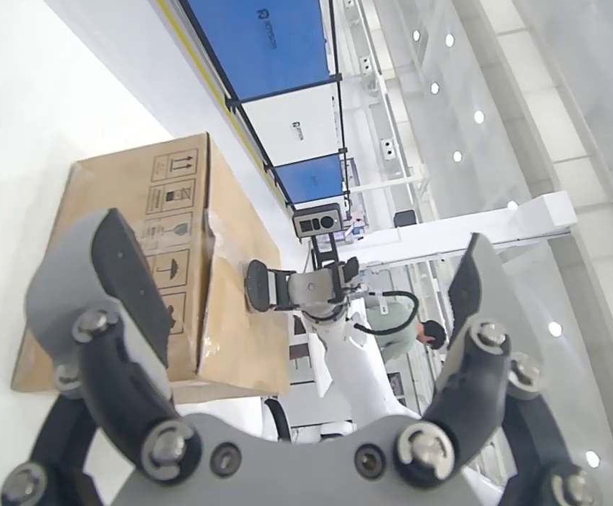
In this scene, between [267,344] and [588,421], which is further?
[588,421]

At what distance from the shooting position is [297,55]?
2.816 meters

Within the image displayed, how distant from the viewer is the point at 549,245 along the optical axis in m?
5.333

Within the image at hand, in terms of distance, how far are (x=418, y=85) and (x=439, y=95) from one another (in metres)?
0.577

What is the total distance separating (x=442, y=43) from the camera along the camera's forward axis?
6.377m

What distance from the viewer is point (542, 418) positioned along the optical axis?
7.8cm

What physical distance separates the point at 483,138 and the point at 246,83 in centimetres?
483.0

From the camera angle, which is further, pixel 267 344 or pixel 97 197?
pixel 267 344

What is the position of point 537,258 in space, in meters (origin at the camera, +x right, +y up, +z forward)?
(3.726, -0.085, 5.572)

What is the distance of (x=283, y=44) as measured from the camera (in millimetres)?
2676

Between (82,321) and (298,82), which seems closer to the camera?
(82,321)

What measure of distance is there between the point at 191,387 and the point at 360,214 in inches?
269.03

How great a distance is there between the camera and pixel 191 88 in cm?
241.5

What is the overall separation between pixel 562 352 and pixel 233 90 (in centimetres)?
601.9

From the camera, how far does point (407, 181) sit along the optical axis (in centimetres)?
708.6

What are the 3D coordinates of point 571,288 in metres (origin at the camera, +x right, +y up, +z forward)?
(3.987, -0.538, 5.196)

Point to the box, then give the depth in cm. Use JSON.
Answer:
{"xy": [174, 242], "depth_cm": 29.6}

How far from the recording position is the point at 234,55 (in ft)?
8.853
